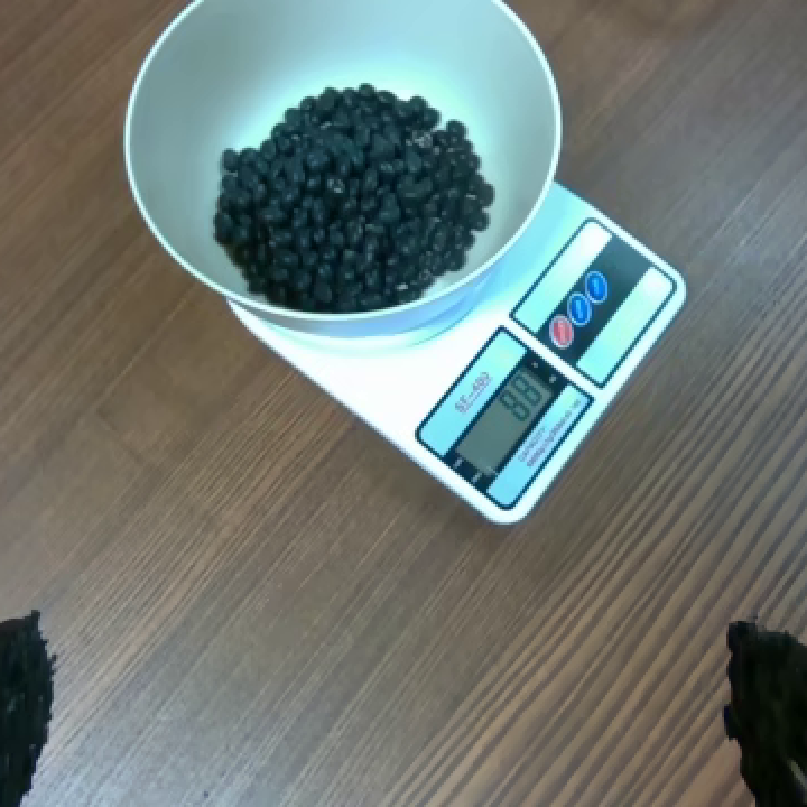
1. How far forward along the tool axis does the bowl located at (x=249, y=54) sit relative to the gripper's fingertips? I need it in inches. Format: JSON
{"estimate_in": 11}
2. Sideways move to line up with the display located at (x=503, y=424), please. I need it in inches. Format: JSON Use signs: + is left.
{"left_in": -2}
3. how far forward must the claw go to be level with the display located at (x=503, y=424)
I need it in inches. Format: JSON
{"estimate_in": 9}
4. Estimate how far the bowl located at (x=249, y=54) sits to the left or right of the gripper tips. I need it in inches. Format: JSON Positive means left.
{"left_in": 3}
